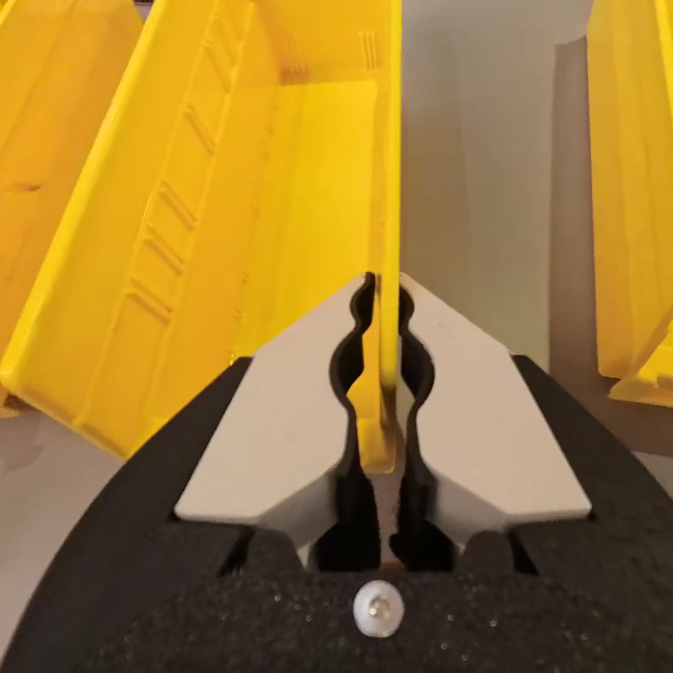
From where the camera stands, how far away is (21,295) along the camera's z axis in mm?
205

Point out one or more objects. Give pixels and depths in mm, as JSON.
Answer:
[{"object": "desk", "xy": [482, 144], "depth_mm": 255}]

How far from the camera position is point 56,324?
0.432 feet

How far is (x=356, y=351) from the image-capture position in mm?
107

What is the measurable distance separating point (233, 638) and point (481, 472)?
0.04m

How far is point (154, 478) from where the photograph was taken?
0.243ft

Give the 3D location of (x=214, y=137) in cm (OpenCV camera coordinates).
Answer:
(-5.7, -9.8, 21.1)

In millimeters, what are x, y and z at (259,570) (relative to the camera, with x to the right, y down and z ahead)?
(-9, 31, 59)

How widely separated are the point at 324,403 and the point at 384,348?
0.112 feet

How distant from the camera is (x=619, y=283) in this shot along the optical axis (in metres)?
0.16

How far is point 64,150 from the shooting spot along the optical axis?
0.755ft

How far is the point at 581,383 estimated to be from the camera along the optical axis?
188 millimetres

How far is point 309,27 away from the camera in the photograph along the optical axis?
0.27m

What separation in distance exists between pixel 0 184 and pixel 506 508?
233mm
